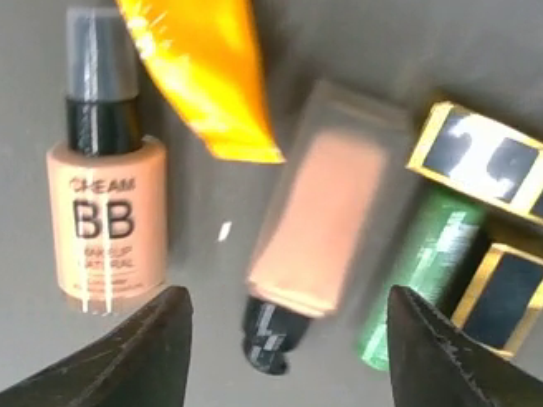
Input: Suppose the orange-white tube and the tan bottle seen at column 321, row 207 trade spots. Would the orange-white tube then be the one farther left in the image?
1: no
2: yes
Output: 1
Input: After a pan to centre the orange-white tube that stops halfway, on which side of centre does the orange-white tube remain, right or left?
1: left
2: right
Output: 1
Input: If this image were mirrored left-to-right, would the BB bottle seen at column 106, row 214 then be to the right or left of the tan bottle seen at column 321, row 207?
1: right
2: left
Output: 1
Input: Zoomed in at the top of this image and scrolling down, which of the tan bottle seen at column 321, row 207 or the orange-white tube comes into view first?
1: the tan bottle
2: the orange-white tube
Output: 2
